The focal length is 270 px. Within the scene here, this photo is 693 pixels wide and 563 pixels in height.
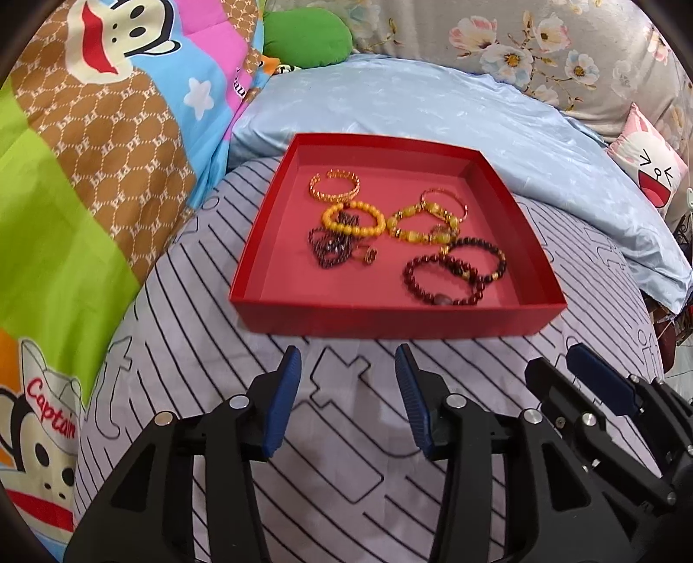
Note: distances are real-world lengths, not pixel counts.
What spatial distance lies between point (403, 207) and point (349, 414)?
214 mm

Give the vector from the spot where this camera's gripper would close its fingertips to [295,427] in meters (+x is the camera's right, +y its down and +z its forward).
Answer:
(-0.033, 0.059, 0.021)

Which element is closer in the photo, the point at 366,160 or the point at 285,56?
the point at 366,160

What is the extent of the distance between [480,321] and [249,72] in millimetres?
554

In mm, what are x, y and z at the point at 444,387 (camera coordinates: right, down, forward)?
(35, 38, 86)

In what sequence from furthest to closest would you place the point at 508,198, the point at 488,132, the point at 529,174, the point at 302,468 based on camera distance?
the point at 488,132 > the point at 529,174 > the point at 508,198 > the point at 302,468

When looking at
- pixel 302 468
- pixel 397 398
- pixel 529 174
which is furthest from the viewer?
pixel 529 174

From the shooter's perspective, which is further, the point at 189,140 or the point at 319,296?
the point at 189,140

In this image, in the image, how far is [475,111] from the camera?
44.5 centimetres

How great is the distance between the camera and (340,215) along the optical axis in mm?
243

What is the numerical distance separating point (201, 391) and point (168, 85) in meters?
0.327

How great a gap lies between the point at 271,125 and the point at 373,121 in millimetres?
150

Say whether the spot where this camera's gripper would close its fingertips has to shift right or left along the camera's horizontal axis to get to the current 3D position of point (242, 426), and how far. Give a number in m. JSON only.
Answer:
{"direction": "left", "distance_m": 0.031}

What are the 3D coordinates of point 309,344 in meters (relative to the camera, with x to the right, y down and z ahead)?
(-0.026, 0.045, 0.187)

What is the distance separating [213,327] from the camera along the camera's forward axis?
0.190 m

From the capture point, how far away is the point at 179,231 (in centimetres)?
25.8

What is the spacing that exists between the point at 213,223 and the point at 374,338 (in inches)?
8.18

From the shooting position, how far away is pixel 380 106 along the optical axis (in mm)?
391

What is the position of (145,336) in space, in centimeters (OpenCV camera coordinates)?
(-17.2, 4.7, 17.8)

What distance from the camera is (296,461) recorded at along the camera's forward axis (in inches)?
5.44

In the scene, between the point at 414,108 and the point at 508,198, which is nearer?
the point at 508,198

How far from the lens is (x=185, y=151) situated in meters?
0.250

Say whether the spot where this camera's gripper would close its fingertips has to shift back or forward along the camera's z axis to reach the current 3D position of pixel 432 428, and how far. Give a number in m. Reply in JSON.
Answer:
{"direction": "back", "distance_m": 0.063}

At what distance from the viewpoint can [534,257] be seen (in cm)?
19.4

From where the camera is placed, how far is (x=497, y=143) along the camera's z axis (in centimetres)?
35.0

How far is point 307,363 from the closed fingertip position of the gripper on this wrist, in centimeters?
5.9

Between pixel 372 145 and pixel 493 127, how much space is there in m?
0.299
